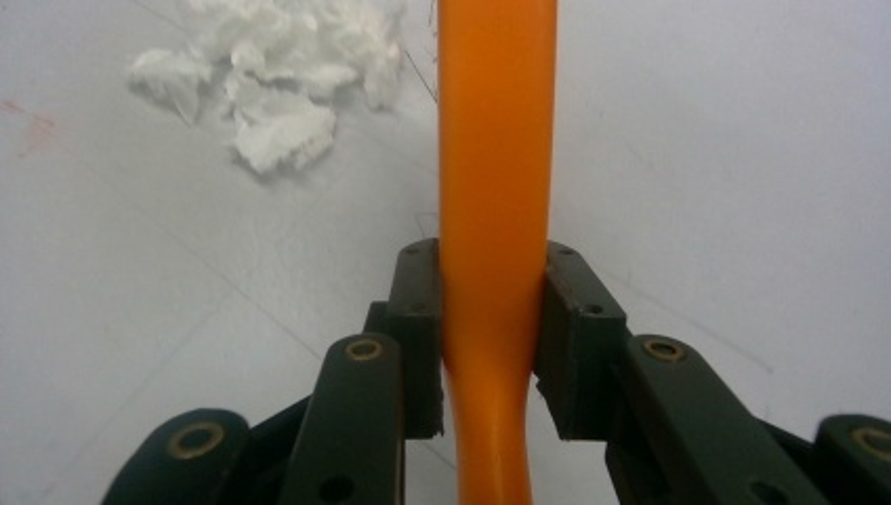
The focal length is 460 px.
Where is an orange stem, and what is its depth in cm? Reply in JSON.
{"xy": [494, 211], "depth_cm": 8.6}
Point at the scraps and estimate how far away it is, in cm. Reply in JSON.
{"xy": [274, 72], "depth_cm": 24.1}
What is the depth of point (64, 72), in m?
0.256
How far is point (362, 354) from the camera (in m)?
0.074
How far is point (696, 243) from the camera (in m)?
0.184
